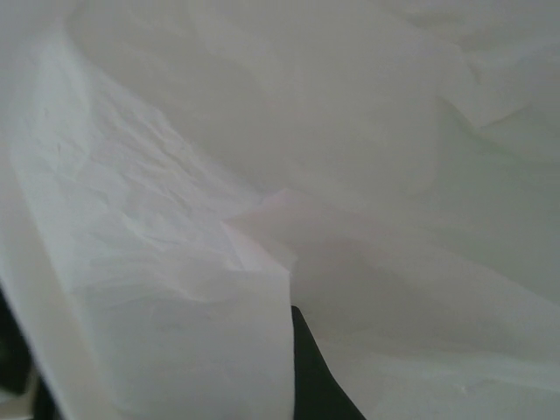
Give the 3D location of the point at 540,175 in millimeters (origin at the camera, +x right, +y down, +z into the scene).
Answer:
(140, -17, 182)

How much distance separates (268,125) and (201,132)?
3.9 centimetres

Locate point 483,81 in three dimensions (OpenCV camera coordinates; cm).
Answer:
(11.3, -6.9, 18.8)

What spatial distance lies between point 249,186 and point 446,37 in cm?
14.1

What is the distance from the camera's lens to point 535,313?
17.9cm

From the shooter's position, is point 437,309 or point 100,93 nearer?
point 437,309

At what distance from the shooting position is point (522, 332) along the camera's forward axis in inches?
7.09

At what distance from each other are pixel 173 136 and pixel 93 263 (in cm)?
8.5

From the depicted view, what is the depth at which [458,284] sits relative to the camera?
184mm

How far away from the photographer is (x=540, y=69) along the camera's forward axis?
0.176m

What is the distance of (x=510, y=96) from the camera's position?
0.601 ft

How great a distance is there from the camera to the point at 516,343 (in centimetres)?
18.0

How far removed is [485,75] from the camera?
0.188 m

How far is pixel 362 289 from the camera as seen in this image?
18.3 cm

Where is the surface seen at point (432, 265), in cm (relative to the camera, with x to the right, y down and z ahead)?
(8.3, 3.1, 18.3)

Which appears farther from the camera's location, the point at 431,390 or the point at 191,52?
the point at 191,52

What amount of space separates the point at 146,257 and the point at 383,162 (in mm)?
142

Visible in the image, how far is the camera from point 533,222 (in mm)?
183

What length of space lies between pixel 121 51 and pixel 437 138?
0.644 feet

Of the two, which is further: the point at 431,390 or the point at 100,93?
the point at 100,93

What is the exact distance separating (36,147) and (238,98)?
0.126 meters
